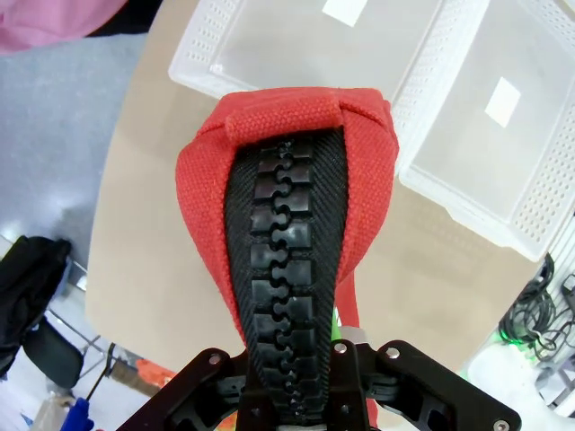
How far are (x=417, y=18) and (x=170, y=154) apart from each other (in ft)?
1.011

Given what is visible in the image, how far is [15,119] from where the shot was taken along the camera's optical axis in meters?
1.221

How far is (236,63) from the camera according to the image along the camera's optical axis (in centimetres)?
30.1

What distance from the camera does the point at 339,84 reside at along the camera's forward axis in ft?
1.011

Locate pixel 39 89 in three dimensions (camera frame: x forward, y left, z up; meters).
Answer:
(1.164, 1.212, 0.642)

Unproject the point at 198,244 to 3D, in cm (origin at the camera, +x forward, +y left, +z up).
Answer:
(8.8, 2.5, -0.7)

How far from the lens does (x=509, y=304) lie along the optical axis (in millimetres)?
409

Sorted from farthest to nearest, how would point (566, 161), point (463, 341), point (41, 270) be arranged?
point (41, 270)
point (463, 341)
point (566, 161)

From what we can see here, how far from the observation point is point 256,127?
0.263 feet

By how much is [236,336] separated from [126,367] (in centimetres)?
155.3

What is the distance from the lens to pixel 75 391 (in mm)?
1935

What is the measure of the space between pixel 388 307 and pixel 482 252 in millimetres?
146

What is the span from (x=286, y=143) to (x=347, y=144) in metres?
0.016

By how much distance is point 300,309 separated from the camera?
0.228ft

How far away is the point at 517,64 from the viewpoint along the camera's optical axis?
0.930ft

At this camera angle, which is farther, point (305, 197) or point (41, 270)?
point (41, 270)

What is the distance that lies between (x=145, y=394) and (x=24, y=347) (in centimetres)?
73.8

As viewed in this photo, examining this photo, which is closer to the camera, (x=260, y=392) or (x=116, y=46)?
(x=260, y=392)

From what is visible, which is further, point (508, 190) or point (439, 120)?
point (508, 190)

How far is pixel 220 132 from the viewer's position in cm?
8.7

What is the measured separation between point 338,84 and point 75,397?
3.011m

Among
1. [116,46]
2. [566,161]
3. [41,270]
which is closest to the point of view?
[566,161]

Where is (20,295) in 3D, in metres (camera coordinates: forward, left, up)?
(1.034, 1.153, -0.323)
